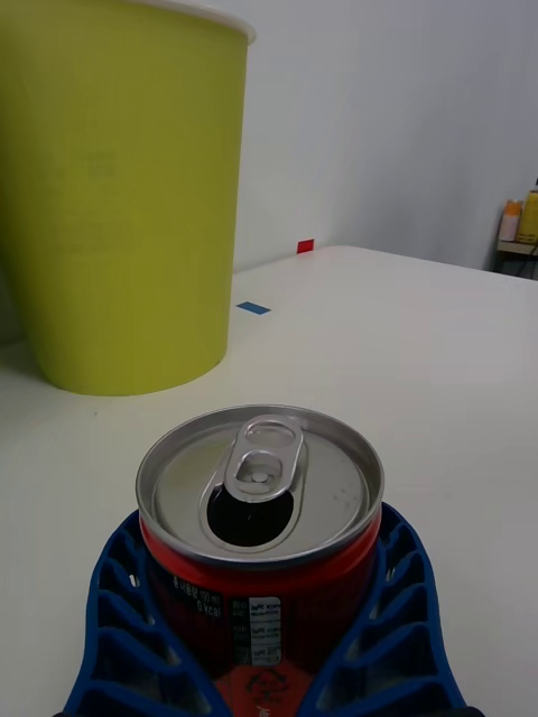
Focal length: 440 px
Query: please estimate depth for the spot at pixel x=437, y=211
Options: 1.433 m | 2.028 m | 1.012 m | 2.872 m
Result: 1.012 m
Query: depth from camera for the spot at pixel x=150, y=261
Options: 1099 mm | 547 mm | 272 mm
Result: 272 mm
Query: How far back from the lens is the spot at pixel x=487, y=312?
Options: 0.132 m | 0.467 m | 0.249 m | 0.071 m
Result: 0.467 m
